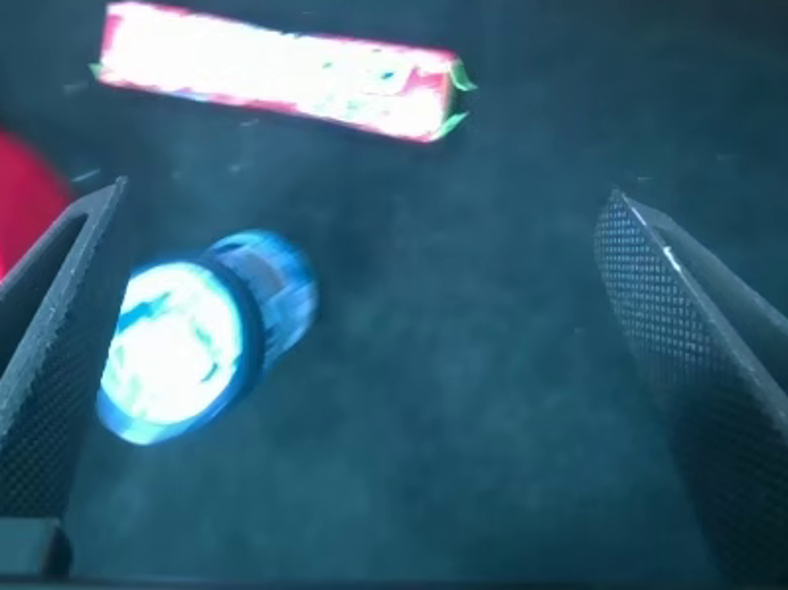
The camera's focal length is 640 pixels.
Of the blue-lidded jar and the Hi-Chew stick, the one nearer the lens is the blue-lidded jar.
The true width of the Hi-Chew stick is 27 millimetres.
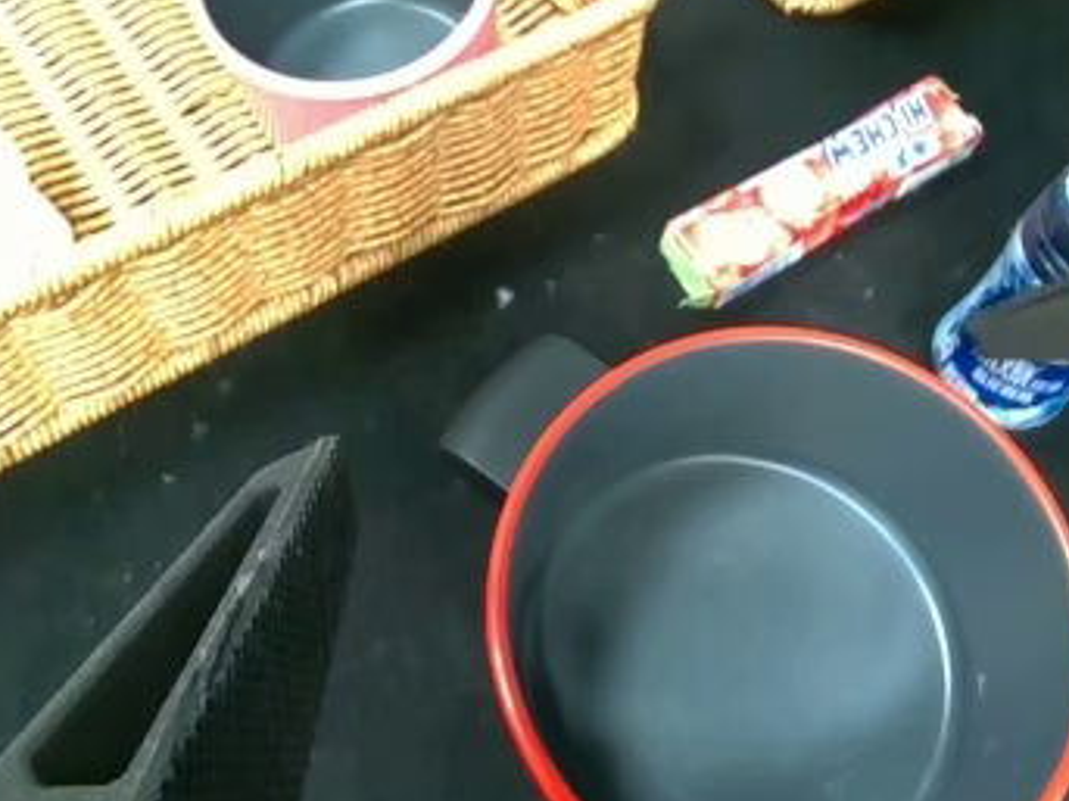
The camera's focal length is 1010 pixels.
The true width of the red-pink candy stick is 31 millimetres.
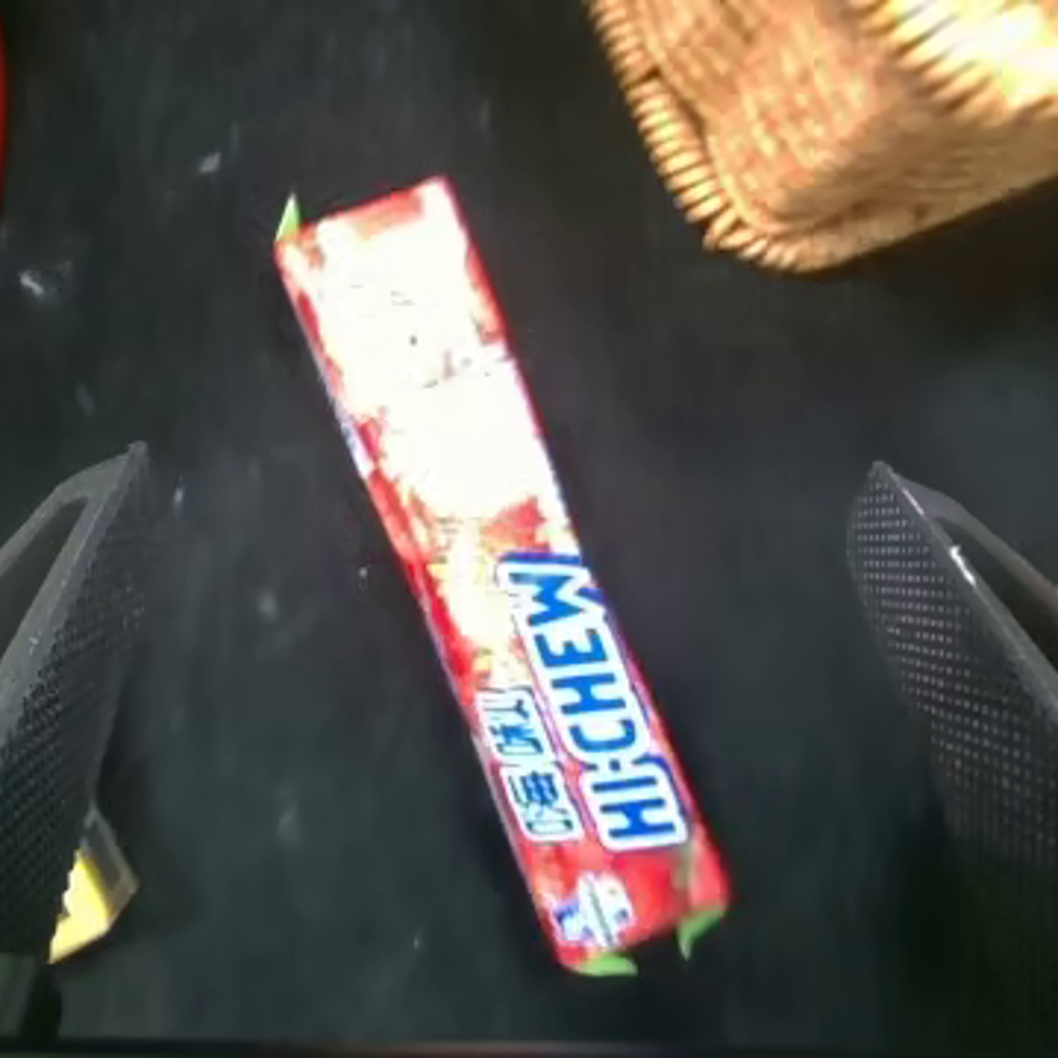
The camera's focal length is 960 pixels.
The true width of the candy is 25 millimetres.
